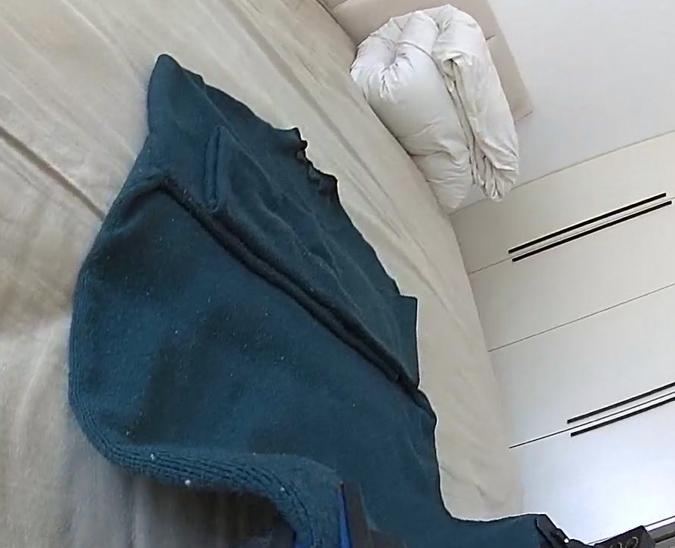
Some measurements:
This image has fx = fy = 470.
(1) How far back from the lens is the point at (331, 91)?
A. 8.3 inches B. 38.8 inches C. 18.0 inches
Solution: B
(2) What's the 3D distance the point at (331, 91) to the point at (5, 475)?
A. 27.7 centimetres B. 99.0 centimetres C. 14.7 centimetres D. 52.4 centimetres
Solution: B
